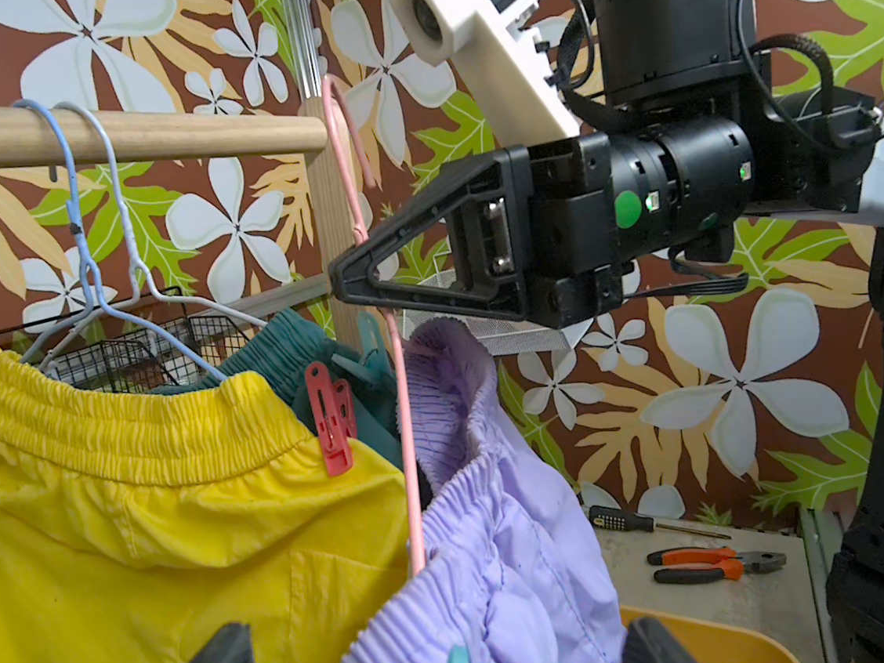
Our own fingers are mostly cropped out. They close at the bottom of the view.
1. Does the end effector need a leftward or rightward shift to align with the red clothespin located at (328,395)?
left
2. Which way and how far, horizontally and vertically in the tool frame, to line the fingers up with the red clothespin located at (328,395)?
left 57 mm / down 50 mm
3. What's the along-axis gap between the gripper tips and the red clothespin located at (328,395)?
163 mm
